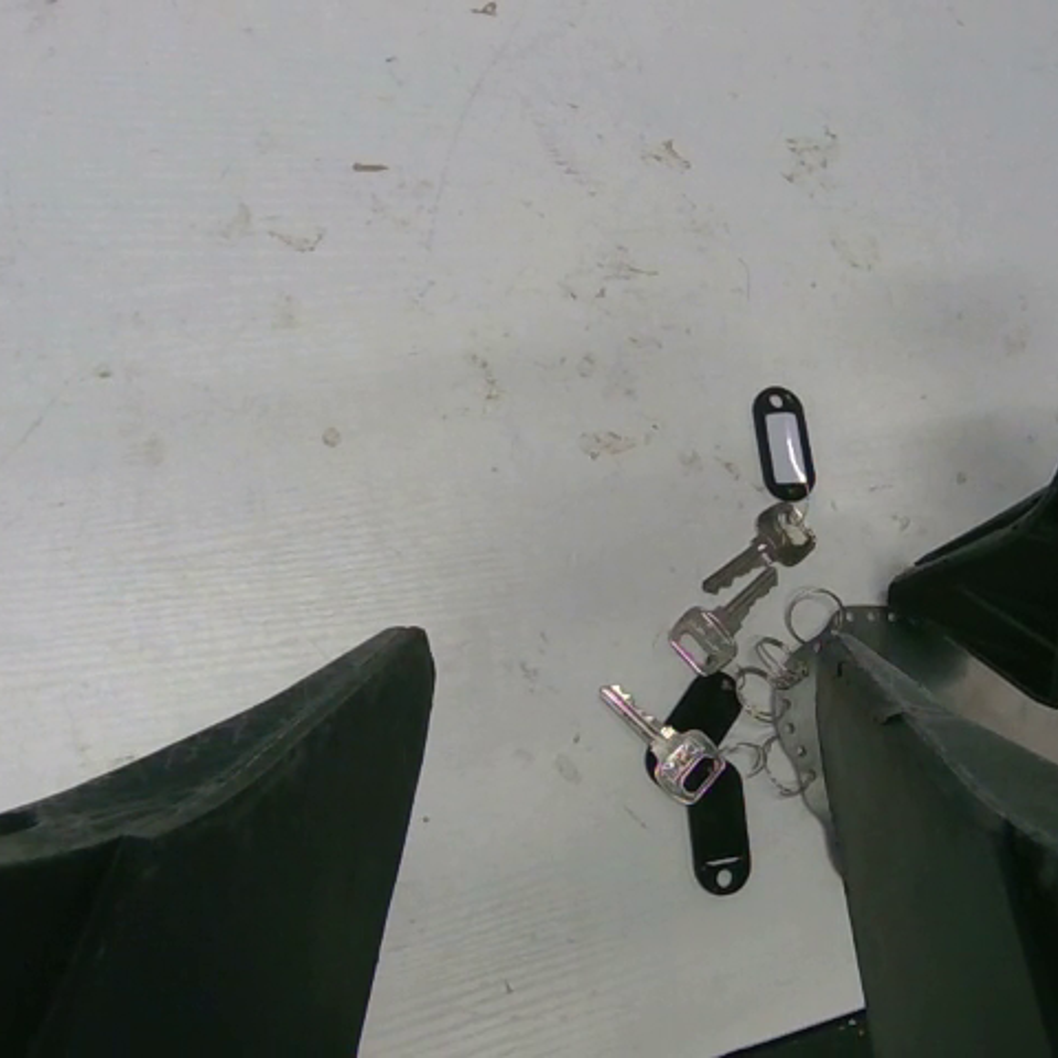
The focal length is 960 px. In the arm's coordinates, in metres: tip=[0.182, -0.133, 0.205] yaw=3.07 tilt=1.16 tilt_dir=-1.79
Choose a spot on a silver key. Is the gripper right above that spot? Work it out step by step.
Silver key: pixel (688, 770)
Where the gripper would land: (470, 722)
Offset right in the picture ≈ 0.079 m
Offset up in the picture ≈ -0.015 m
Picture right, in the arm's axes = (cos(yaw), sin(yaw)) = (cos(3.07), sin(3.07)) = (-0.997, 0.072)
Picture up, in the arm's axes = (-sin(yaw), cos(yaw)) = (-0.072, -0.997)
Move = offset right × picture right + offset up × picture up = 0.079 × (-0.997, 0.072) + (-0.015) × (-0.072, -0.997) = (-0.078, 0.021) m
Target = tip + move = (0.182, -0.133) + (-0.078, 0.021) = (0.104, -0.112) m
Length of the move = √((-0.078)² + 0.021²) = 0.081 m
Lined up (within 0.02 m)? 0.081 ≥ 0.02, so no
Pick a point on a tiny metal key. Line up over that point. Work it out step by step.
Tiny metal key: pixel (785, 541)
Where the gripper would land: (470, 722)
Offset right in the picture ≈ 0.121 m
Offset up in the picture ≈ 0.074 m
Picture right, in the arm's axes = (cos(yaw), sin(yaw)) = (cos(3.07), sin(3.07)) = (-0.997, 0.072)
Picture up, in the arm's axes = (-sin(yaw), cos(yaw)) = (-0.072, -0.997)
Move = offset right × picture right + offset up × picture up = 0.121 × (-0.997, 0.072) + 0.074 × (-0.072, -0.997) = (-0.126, -0.065) m
Target = tip + move = (0.182, -0.133) + (-0.126, -0.065) = (0.056, -0.198) m
Length of the move = √((-0.126)² + (-0.065)²) = 0.142 m
Lined up to begin with (within 0.02 m)? 0.142 ≥ 0.02, so no
